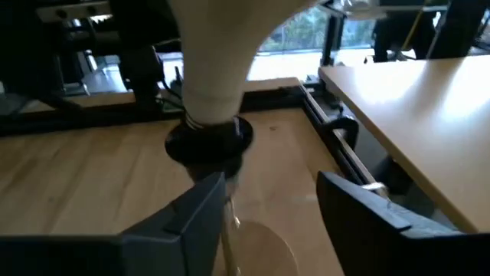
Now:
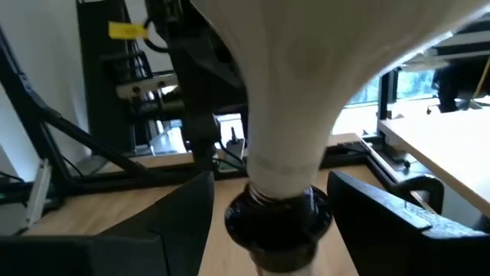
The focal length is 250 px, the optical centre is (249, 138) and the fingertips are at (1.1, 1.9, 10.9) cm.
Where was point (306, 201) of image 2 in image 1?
[232, 127]
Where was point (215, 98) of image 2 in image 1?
[153, 30]
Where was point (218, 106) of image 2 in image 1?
[157, 40]
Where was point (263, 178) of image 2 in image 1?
[195, 107]
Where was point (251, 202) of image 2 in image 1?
[187, 129]
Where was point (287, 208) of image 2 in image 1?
[216, 132]
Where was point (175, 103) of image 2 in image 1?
[109, 35]
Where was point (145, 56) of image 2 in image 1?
out of view
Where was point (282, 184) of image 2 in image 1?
[210, 112]
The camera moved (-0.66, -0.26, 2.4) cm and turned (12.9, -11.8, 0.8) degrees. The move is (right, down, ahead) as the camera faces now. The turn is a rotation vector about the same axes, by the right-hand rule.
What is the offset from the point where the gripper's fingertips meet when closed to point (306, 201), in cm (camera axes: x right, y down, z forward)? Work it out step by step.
Same point in image 1: (232, 127)
Lens distortion: small
Without the rotation = (232, 127) rotated by (-12.9, 11.8, -0.8) degrees = (284, 184)
Parallax in x = 284 - 306 = -22 px
Pixels from centre = 284 - 249 = 35 px
Depth = (focal length * move right - pixels from centre * move ahead) / parallax = (250 * (-0.66) - 35 * 2.4) / (-22) = (-165 - 84) / (-22) = -249 / (-22) = 11.3 cm
Right of the camera = (x - centre x) * depth / focal length = (306 - 249) * 11.3 / 250 = 2.6 cm
Down from the camera = (y - centre y) * depth / focal length = (201 - 138) * 11.3 / 250 = 2.8 cm
From the fingertips = (right, down, depth) - fingertips = (2.6, 2.8, 11.3) - (1.1, 1.9, 10.9) = (1.5, 0.9, 0.4) cm
If I closed now, would that point be between the fingertips? maybe
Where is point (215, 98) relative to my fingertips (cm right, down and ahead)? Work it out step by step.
Same point in image 1: (153, 30)
Lens distortion: small
Without the rotation = (153, 30) rotated by (-12.9, 11.8, -0.8) degrees = (212, 97)
Parallax in x = 212 - 215 = -3 px, too small to triangulate
Depth ~ 17.6 cm
Right of the camera = (x - centre x) * depth / focal length = (215 - 249) * 17.6 / 250 = -2.4 cm
Down from the camera = (y - centre y) * depth / focal length = (98 - 138) * 17.6 / 250 = -2.8 cm
From the fingertips = (right, down, depth) - fingertips = (-2.4, -2.8, 17.6) - (1.1, 1.9, 10.9) = (-3.5, -4.7, 6.7) cm
If I closed now, would that point be between the fingertips? no
